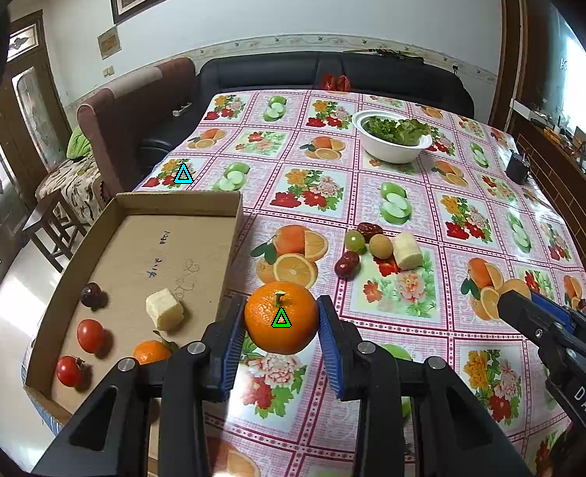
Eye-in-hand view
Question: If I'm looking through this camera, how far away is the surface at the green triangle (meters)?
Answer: 0.101 m

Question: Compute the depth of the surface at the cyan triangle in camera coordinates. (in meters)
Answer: 0.381 m

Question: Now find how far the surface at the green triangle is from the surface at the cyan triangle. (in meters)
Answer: 0.369 m

